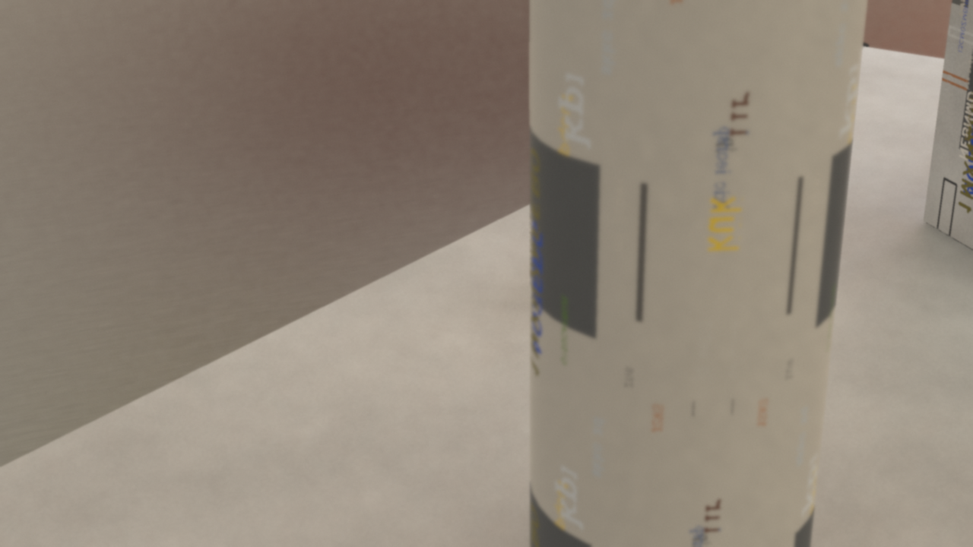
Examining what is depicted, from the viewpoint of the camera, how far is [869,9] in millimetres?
3026

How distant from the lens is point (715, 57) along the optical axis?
0.190 meters

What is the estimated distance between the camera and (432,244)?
180.4cm

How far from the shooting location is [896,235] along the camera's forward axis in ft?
1.430

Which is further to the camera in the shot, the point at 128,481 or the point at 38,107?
the point at 38,107

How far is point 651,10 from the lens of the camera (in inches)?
7.43

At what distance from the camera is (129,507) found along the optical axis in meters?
0.298

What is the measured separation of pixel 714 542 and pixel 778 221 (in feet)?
0.190

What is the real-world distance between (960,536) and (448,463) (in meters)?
0.115

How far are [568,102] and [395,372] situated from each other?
0.165 m

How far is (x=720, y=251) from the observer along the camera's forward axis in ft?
0.663

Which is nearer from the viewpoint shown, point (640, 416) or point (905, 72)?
point (640, 416)

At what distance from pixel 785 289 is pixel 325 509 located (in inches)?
5.17

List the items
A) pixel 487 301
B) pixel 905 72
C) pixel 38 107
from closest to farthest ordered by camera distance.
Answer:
pixel 487 301 < pixel 905 72 < pixel 38 107

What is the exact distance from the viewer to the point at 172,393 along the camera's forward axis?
0.346m

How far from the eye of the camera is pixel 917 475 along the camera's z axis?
1.003 feet

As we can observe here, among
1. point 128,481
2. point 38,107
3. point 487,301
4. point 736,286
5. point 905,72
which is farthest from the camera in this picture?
point 38,107

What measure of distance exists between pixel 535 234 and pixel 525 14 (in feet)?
9.393

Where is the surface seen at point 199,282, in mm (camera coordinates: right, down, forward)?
(-367, 12, 1699)

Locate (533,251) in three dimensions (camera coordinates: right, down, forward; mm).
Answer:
(8, -4, 226)

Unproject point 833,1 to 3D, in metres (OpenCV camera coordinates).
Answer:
(0.050, -0.039, 0.192)

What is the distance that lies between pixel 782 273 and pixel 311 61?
2538mm

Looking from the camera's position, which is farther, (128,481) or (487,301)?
(487,301)
